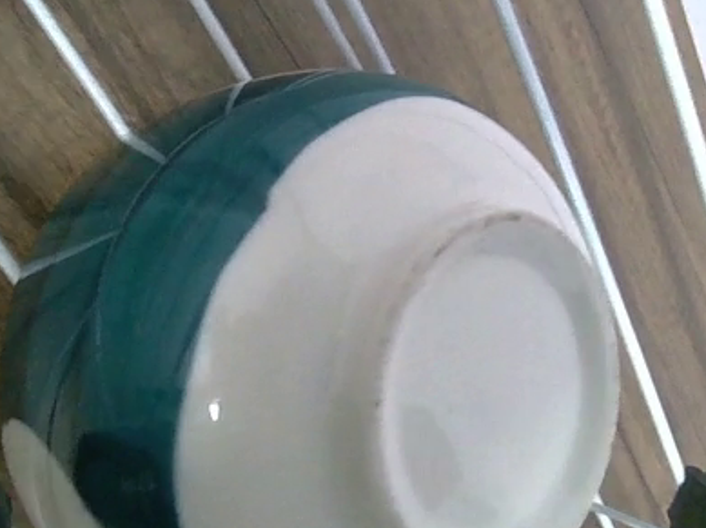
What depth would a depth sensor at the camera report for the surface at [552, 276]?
0.11 m
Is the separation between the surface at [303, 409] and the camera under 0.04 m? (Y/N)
N
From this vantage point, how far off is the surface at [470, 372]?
0.10 m
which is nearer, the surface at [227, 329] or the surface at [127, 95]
the surface at [227, 329]
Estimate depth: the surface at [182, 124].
0.11 m
